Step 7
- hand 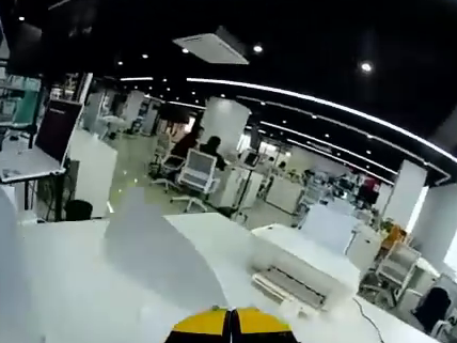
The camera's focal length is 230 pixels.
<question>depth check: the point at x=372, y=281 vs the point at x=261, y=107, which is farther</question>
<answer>the point at x=261, y=107</answer>
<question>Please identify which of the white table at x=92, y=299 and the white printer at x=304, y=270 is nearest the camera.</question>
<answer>the white table</answer>
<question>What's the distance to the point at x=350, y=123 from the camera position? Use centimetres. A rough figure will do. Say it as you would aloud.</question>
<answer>four hundred sixty-eight centimetres</answer>
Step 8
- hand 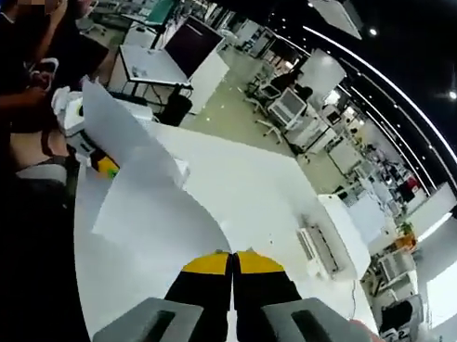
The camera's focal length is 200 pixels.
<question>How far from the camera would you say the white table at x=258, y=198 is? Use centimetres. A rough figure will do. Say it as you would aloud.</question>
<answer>seventy-seven centimetres</answer>
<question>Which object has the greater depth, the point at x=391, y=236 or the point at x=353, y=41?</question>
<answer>the point at x=353, y=41</answer>
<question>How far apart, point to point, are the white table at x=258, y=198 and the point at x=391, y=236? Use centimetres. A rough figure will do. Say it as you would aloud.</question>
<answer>two hundred eighty-six centimetres</answer>
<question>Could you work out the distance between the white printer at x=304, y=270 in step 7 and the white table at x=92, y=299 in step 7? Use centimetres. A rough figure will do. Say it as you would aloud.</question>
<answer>sixty-three centimetres</answer>
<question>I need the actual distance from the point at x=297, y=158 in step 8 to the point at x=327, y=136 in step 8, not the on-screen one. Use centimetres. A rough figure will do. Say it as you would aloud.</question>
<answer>one hundred nine centimetres</answer>
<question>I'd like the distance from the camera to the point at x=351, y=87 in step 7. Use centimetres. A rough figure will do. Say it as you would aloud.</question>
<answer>three hundred eleven centimetres</answer>
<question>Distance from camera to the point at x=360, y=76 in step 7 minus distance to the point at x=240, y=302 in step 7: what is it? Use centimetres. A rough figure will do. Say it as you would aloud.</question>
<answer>two hundred twelve centimetres</answer>
